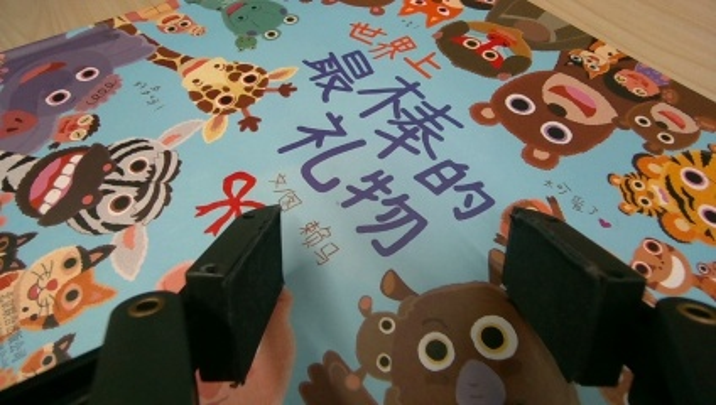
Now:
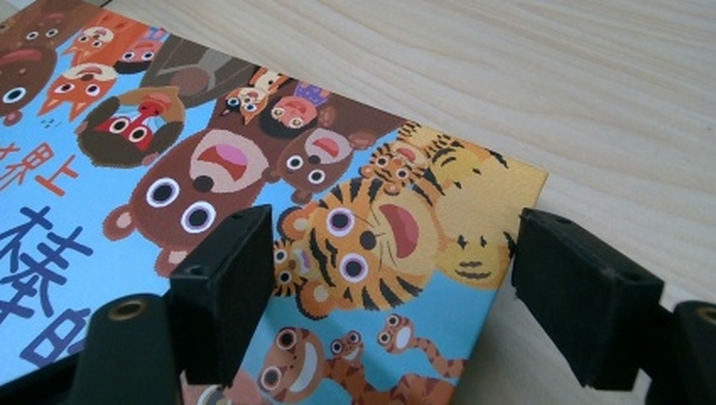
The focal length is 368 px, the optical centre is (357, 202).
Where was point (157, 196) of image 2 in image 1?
[515, 105]
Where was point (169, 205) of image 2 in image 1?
[527, 115]
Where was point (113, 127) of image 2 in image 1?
[466, 43]
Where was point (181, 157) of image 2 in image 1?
[533, 84]
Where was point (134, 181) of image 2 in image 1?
[492, 87]
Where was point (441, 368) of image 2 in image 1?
out of view
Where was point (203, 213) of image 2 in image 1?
[560, 131]
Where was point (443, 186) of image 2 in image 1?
out of view
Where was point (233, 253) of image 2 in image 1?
on the gripper
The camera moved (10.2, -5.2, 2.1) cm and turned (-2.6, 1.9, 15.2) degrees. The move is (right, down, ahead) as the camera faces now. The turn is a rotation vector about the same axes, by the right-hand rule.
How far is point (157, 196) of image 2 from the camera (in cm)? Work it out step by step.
In image 1: (515, 105)
Lens distortion: small
Without the rotation = (515, 105) rotated by (2.6, -1.9, -15.2) degrees = (470, 52)
Disparity in x = 470 - 157 = 313 px
Pixels from centre = 470 - 357 = 113 px
Depth = (focal length × move right - pixels from centre × move ahead) / disparity = (368 × 10.2 - 113 × 2.1) / 313 = (3753.6 - 237.3) / 313 = 3516.3 / 313 = 11.2 cm
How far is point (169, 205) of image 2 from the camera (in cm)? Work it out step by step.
In image 1: (527, 115)
Lens distortion: small
Without the rotation = (527, 115) rotated by (2.6, -1.9, -15.2) degrees = (484, 58)
Disparity in x = 484 - 169 = 315 px
Pixels from centre = 484 - 357 = 127 px
Depth = (focal length × move right - pixels from centre × move ahead) / disparity = (368 × 10.2 - 127 × 2.1) / 315 = (3753.6 - 266.7) / 315 = 3486.9 / 315 = 11.1 cm
